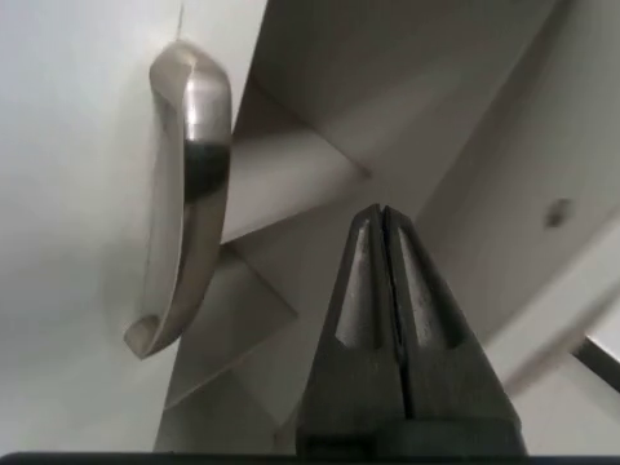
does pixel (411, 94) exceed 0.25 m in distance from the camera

yes

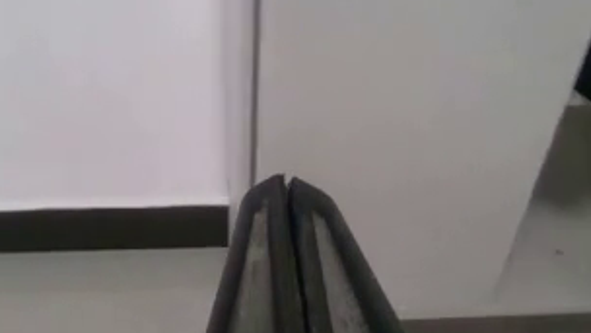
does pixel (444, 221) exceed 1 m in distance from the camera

no

